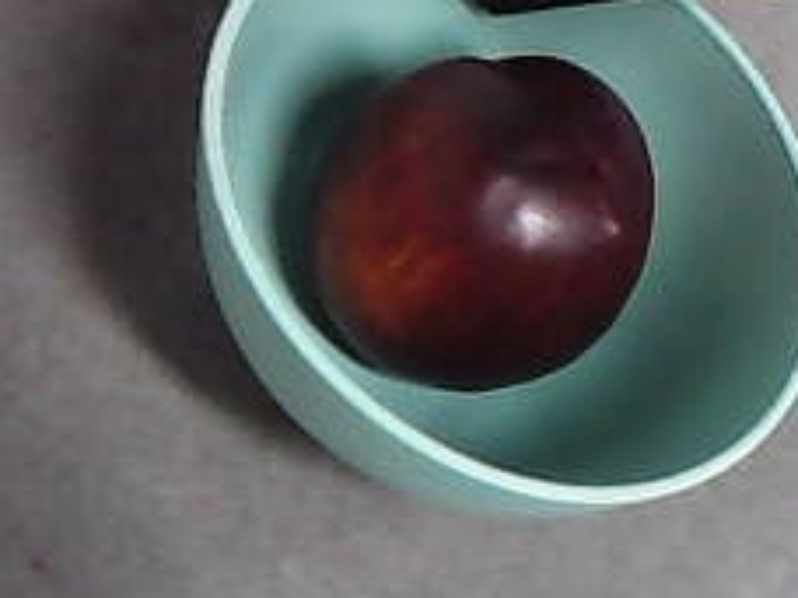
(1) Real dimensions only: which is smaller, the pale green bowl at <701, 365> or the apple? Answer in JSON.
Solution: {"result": "apple"}
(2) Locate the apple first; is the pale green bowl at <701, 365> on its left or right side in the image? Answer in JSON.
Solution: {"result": "right"}
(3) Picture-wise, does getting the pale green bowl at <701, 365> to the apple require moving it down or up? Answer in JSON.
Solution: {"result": "up"}
